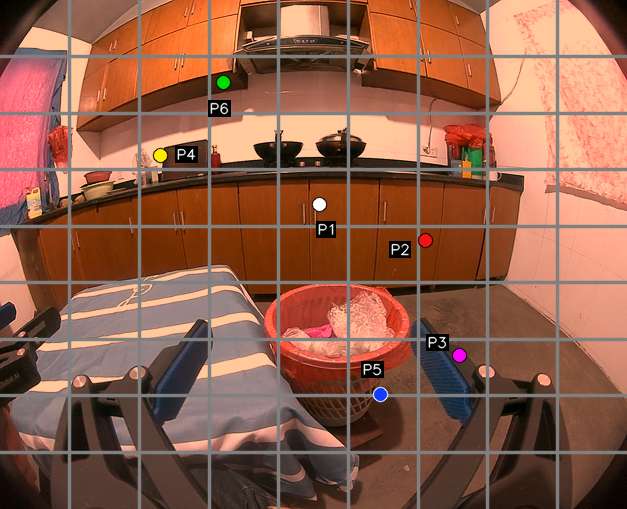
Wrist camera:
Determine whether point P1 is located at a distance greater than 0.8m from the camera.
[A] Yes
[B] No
A

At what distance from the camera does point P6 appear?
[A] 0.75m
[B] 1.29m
B

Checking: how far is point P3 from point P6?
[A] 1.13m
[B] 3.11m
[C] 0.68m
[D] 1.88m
D

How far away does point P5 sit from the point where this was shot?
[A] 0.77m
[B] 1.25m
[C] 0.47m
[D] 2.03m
A

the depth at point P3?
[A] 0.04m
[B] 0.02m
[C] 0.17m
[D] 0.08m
D

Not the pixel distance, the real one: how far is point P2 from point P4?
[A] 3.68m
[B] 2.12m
B

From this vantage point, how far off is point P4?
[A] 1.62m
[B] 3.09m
A

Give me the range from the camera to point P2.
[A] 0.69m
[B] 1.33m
B

